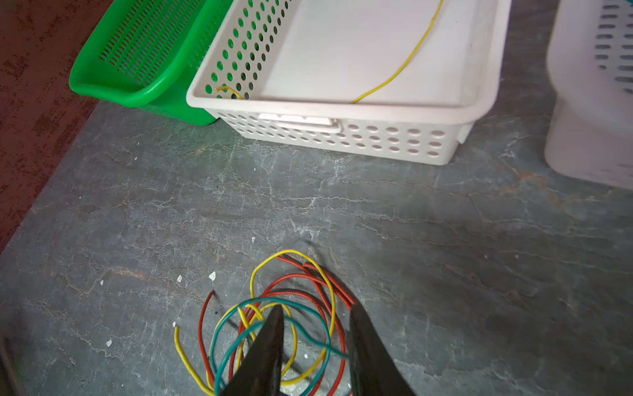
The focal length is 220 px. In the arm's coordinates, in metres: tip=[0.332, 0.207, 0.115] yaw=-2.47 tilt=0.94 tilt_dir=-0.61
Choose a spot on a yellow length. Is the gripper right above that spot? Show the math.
Yellow length: pixel (434, 18)
Going straight down, the gripper lands at: (359, 311)
Error right in the picture ~ 0.105 m
Error up in the picture ~ 0.268 m
Picture right, in the arm's axes = (cos(yaw), sin(yaw)) = (cos(-2.47), sin(-2.47)) = (-0.783, -0.622)
Picture up, in the arm's axes = (-sin(yaw), cos(yaw)) = (0.622, -0.783)
Move = error right * picture right + error up * picture up = 0.105 * (-0.783, -0.622) + 0.268 * (0.622, -0.783) = (0.084, -0.275) m
Target = tip + move = (0.332, 0.207) + (0.084, -0.275) = (0.416, -0.068) m
Length of the move = sqrt(0.084**2 + (-0.275)**2) = 0.288 m
Lined up (within 0.02 m)? 0.288 >= 0.02, so no
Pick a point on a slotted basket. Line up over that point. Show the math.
Slotted basket: pixel (300, 55)
Going straight down, the gripper lands at: (359, 311)
Error right in the picture ~ -0.054 m
Error up in the picture ~ 0.289 m
Picture right, in the arm's axes = (cos(yaw), sin(yaw)) = (cos(-2.47), sin(-2.47)) = (-0.783, -0.622)
Picture up, in the arm's axes = (-sin(yaw), cos(yaw)) = (0.622, -0.783)
Move = error right * picture right + error up * picture up = -0.054 * (-0.783, -0.622) + 0.289 * (0.622, -0.783) = (0.222, -0.193) m
Target = tip + move = (0.332, 0.207) + (0.222, -0.193) = (0.554, 0.014) m
Length of the move = sqrt(0.222**2 + (-0.193)**2) = 0.294 m
Lined up already (within 0.02 m)? 0.294 >= 0.02, so no
